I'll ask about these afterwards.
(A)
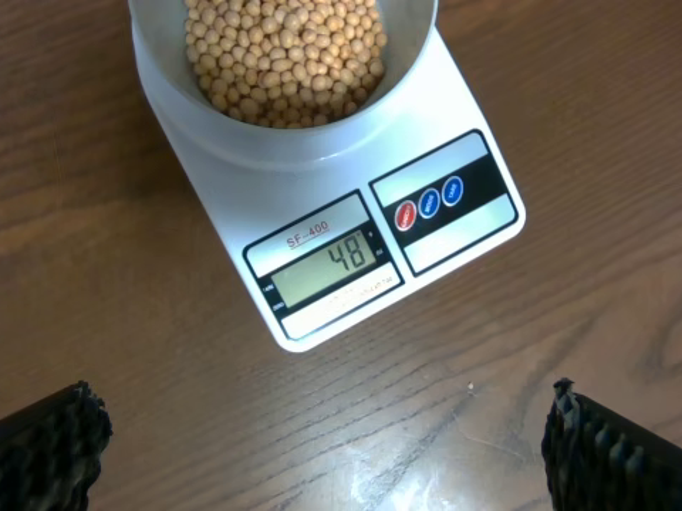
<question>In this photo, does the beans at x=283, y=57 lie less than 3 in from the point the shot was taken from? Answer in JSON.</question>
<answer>{"answer": false}</answer>
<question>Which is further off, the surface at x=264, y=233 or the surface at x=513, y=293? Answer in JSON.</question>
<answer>{"answer": "surface at x=513, y=293"}</answer>
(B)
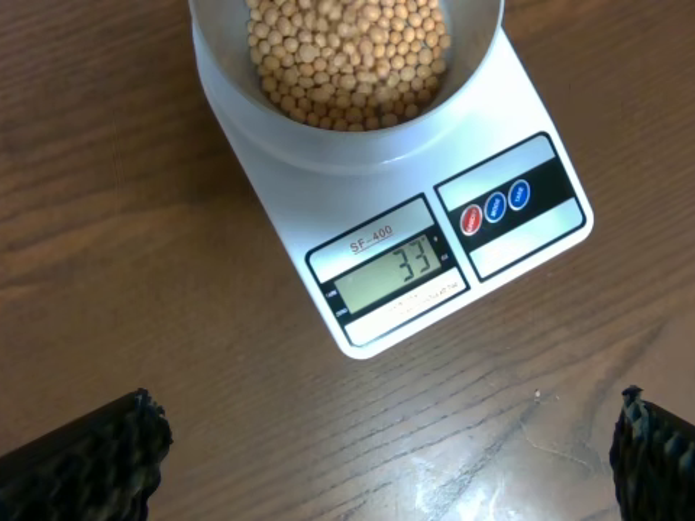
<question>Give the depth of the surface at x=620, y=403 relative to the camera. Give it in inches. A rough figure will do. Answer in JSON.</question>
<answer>{"answer_in": 10}</answer>
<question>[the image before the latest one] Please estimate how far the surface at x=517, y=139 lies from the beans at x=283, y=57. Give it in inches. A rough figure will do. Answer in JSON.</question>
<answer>{"answer_in": 6}</answer>
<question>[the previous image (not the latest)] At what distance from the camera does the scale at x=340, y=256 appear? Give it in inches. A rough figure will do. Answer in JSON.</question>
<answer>{"answer_in": 9}</answer>
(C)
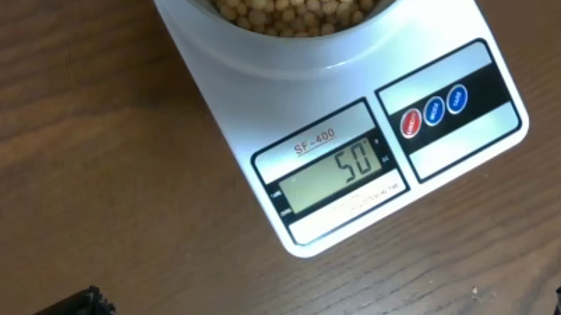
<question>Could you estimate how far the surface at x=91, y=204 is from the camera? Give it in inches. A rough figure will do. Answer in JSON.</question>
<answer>{"answer_in": 10}</answer>
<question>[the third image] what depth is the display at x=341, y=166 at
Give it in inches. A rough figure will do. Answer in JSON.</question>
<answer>{"answer_in": 9}</answer>
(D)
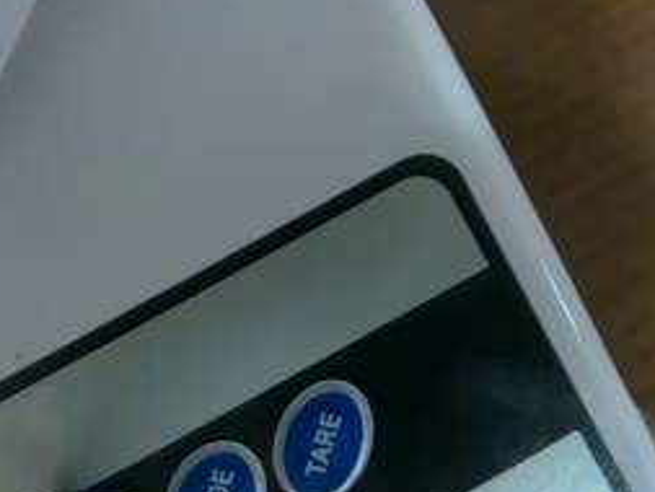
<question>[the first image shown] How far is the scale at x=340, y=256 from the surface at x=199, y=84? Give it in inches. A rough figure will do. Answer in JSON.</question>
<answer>{"answer_in": 4}</answer>
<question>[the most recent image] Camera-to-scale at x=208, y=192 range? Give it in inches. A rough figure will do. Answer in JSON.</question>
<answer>{"answer_in": 4}</answer>
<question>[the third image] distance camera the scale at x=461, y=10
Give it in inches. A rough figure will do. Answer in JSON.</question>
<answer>{"answer_in": 9}</answer>
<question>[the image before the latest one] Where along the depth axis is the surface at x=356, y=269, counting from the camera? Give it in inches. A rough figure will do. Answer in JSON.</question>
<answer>{"answer_in": 10}</answer>
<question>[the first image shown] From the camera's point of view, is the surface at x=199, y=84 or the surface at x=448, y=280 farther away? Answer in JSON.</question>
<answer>{"answer": "surface at x=448, y=280"}</answer>
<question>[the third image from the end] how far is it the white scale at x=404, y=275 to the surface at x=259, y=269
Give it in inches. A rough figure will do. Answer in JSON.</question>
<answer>{"answer_in": 3}</answer>
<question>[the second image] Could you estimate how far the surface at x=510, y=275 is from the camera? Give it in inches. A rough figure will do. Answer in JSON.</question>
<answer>{"answer_in": 9}</answer>
